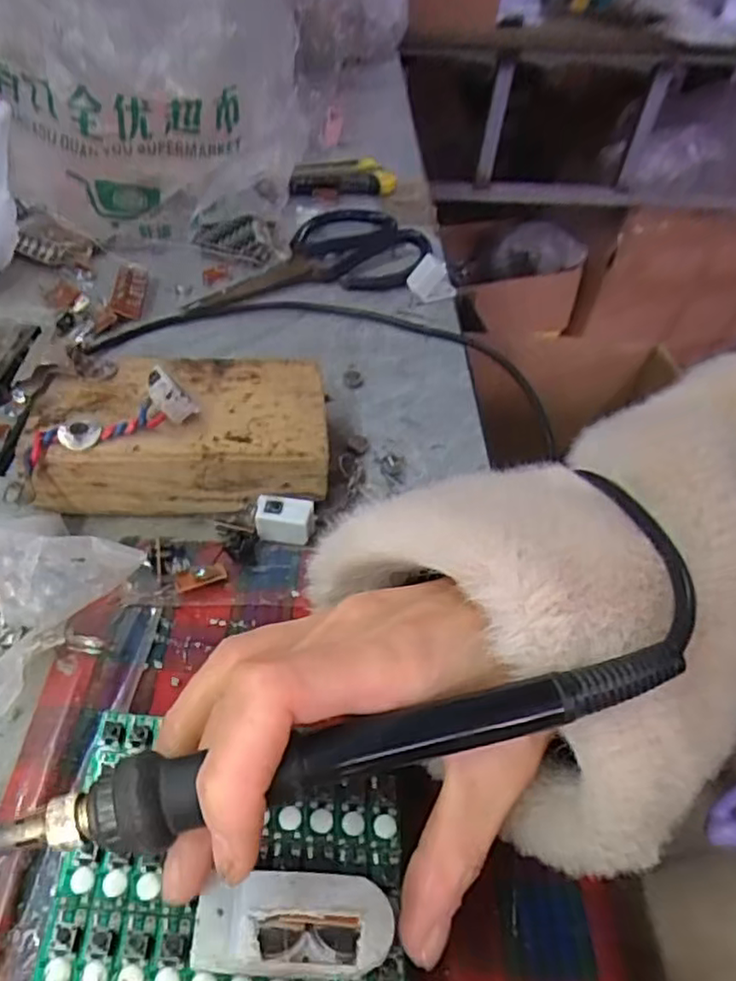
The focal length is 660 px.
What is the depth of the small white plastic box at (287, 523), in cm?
31.3
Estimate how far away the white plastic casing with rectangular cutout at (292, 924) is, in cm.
17.2
